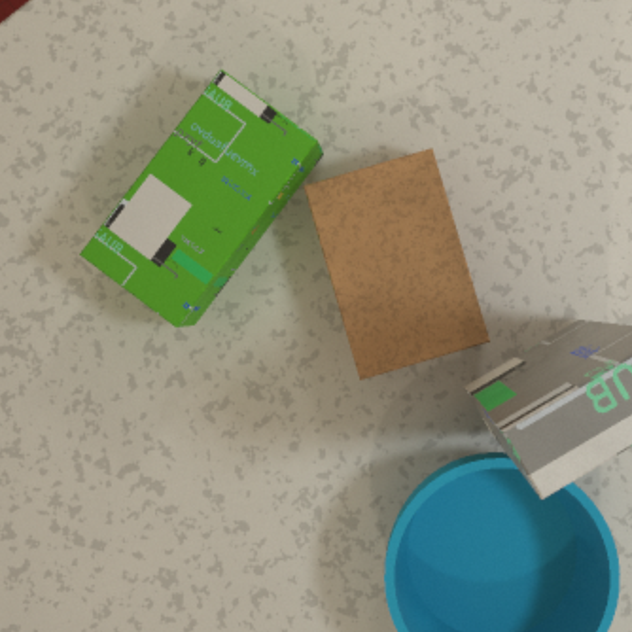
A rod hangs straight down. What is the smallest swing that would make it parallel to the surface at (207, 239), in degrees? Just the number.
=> 90
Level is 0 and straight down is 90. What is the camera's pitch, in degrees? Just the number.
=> 86
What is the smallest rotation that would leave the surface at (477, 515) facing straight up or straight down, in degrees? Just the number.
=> 0
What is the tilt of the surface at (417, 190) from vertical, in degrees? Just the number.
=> 90
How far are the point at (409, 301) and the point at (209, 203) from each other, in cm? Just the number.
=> 10
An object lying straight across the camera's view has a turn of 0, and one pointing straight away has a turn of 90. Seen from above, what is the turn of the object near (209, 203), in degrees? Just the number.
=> 53
